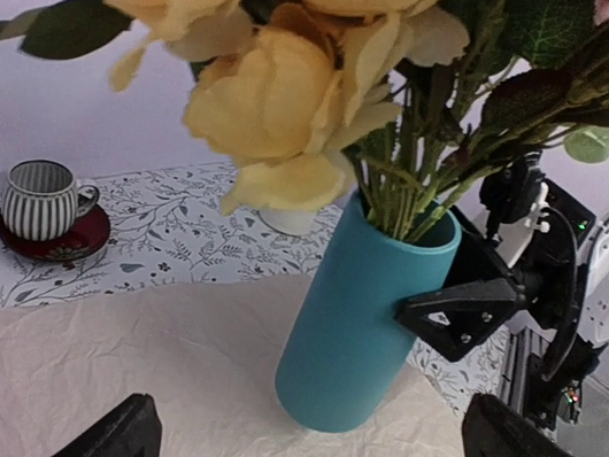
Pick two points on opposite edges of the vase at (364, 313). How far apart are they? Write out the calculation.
Actual size: about 7.6 cm
Endpoints: (309, 290), (414, 335)
Size in pixels = sqrt((414 - 309)^2 + (335 - 290)^2) = 114 px
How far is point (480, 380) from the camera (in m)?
0.546
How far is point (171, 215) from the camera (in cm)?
59.1
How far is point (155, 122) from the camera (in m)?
0.624
